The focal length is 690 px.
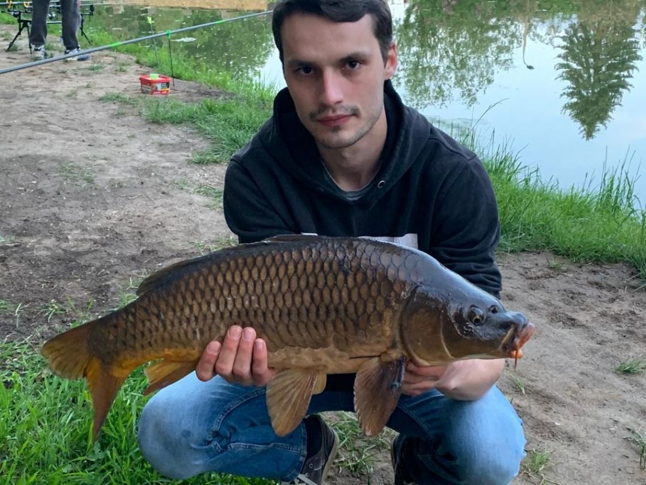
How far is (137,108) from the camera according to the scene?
539cm

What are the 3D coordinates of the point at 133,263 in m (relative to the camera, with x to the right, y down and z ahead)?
(-0.77, 0.08, 2.79)

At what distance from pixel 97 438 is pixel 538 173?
13.0 feet

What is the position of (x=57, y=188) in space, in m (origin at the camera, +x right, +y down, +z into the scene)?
(-1.38, -0.28, 3.59)

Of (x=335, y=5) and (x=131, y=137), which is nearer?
(x=335, y=5)

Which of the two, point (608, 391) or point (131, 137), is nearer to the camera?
point (608, 391)

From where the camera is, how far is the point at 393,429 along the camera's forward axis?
1.68 metres

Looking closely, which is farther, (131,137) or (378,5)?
(131,137)

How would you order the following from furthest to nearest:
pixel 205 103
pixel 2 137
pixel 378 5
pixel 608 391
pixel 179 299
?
pixel 205 103 > pixel 2 137 > pixel 608 391 > pixel 378 5 > pixel 179 299

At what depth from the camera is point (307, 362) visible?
1.28 meters

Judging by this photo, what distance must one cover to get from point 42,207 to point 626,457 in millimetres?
2705

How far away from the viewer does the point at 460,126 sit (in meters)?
5.55

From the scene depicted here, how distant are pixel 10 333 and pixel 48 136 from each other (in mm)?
2592

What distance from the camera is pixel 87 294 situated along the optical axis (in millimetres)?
2494

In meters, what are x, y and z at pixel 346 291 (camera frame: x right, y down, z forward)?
(0.04, 0.09, 1.23)

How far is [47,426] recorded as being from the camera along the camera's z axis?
1.70 metres

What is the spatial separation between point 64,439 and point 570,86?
624 cm

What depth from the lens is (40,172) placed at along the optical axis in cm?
378

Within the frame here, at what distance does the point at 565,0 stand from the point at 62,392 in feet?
38.5

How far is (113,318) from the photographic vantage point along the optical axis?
1312 mm

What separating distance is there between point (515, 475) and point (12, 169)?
3.16 m

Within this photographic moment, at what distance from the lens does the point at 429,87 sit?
6812mm

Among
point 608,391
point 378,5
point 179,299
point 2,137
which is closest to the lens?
point 179,299
